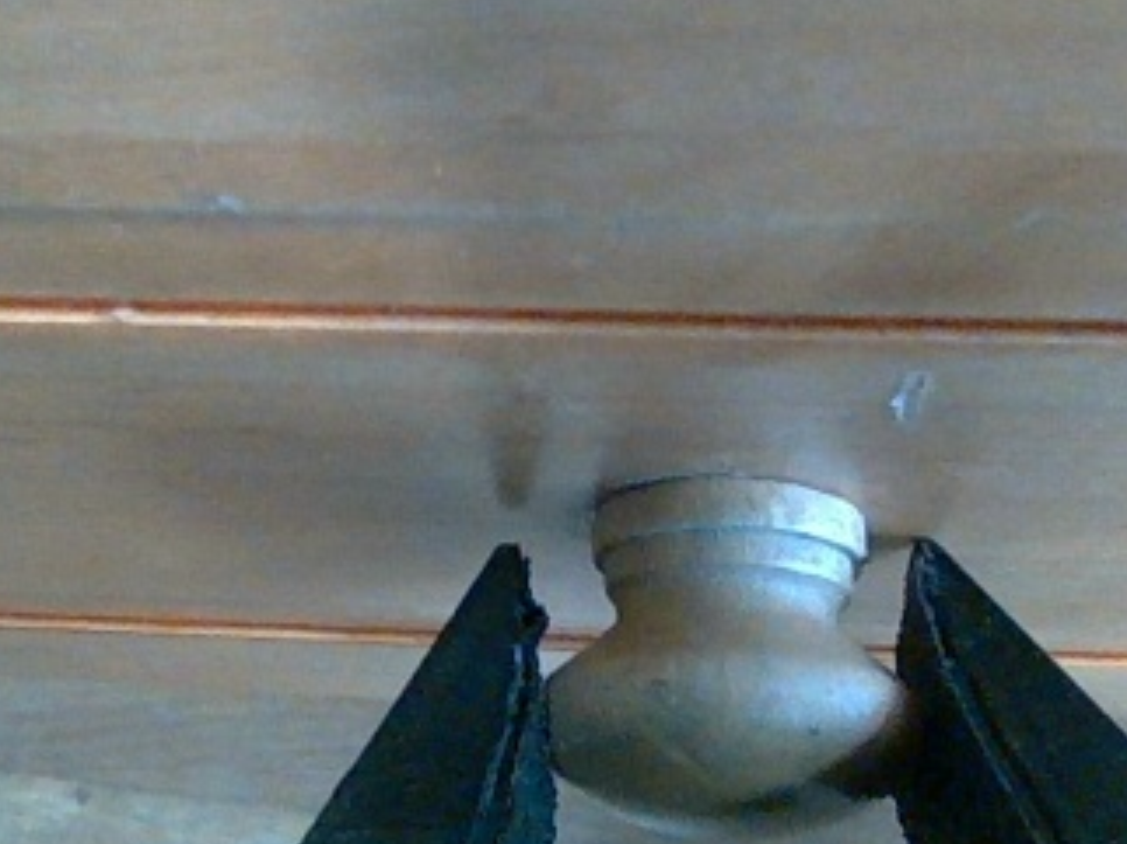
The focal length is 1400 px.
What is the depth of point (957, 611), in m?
0.086
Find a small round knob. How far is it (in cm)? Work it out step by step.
Location: (729, 705)
Opposite edges: (728, 478), (728, 821)
Size in the image = 821 - 478 = 343 px
Physical size ≈ 2.1 cm
Distance from the camera = focal length * physical size / size in the image = 1400 * 2.1 / 343 = 8.6 cm
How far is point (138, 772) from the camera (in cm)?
41.5
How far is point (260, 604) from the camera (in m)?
0.123
